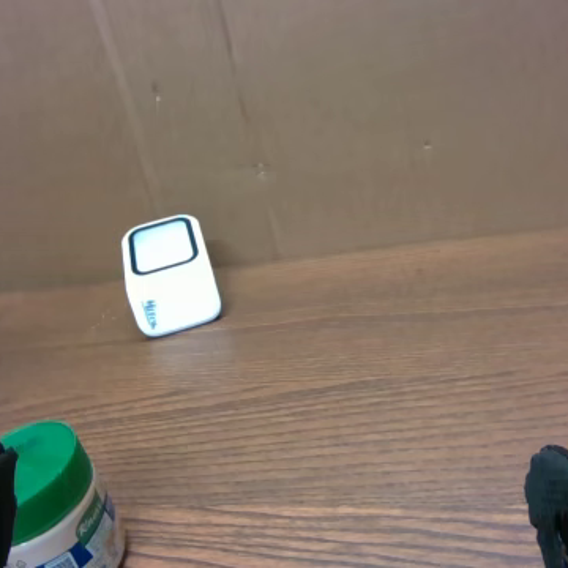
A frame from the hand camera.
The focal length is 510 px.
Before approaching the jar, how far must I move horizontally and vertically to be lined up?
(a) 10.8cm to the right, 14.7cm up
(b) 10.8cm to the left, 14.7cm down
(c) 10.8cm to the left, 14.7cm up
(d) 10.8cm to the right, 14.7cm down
b
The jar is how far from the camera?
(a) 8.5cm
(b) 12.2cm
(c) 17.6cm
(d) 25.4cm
d
